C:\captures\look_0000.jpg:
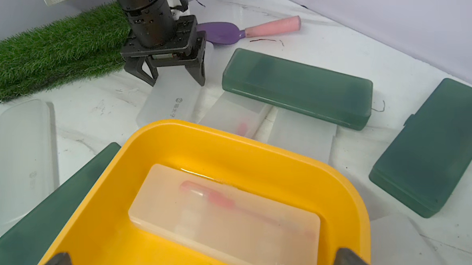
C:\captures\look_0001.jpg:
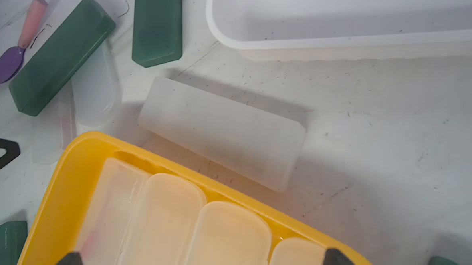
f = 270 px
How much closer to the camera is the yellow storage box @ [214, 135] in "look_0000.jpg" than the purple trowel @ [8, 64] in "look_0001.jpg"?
10.1 in.
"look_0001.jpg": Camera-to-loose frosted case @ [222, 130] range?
~11.6 in.
